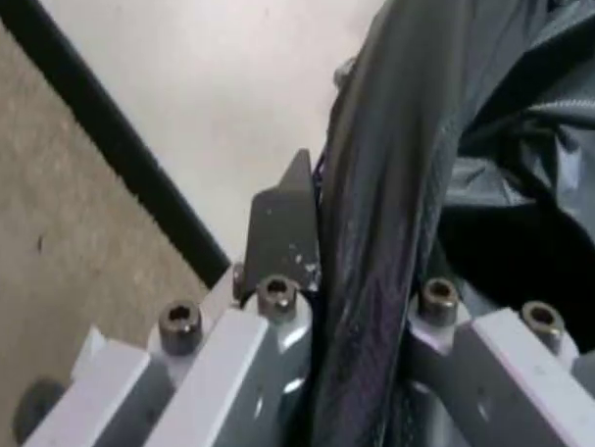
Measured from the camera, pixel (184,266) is 68 cm away.
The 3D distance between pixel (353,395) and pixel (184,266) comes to 61 cm.
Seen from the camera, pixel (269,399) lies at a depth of 9 cm.
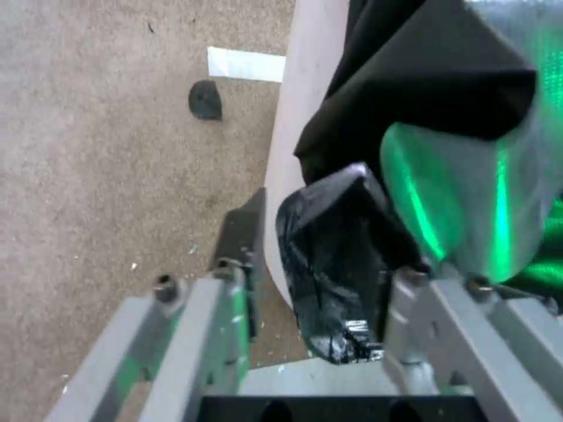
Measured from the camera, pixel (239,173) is 39 cm away.
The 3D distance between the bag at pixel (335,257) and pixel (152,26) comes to 47 cm.
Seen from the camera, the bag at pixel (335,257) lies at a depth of 12 cm.
